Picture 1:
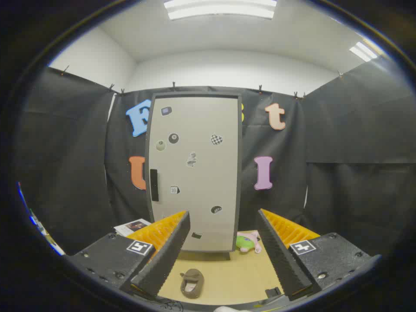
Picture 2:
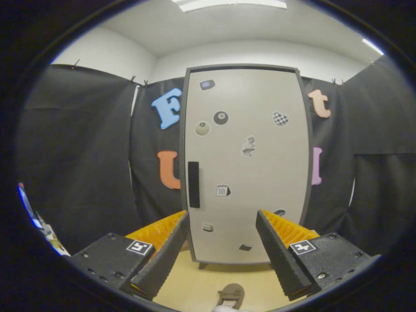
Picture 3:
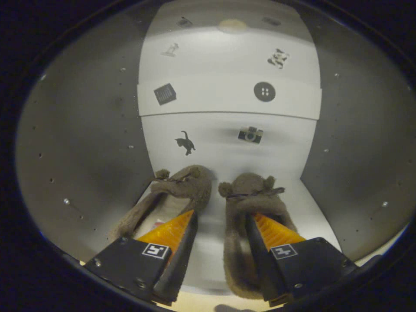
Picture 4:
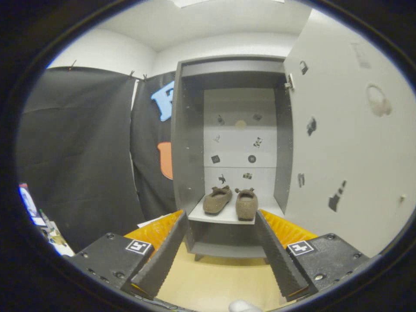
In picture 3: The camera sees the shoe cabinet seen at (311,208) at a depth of 182 mm.
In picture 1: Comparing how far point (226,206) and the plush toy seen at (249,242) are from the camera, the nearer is point (226,206).
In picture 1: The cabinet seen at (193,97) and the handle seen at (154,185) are 464 mm apart.
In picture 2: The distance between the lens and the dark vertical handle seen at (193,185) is 402 mm.
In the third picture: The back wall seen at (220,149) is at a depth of 250 mm.
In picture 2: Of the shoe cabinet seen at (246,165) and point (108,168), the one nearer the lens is the shoe cabinet seen at (246,165).
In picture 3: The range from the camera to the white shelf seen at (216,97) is 207 mm.
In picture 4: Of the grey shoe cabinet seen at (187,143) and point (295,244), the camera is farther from the grey shoe cabinet seen at (187,143).
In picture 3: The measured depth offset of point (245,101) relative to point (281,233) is 118 mm.
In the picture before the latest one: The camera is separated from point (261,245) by 75 mm.
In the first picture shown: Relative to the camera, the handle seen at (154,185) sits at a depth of 546 mm.
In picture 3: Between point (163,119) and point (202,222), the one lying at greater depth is point (163,119).
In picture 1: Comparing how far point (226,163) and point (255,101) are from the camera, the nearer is point (226,163).
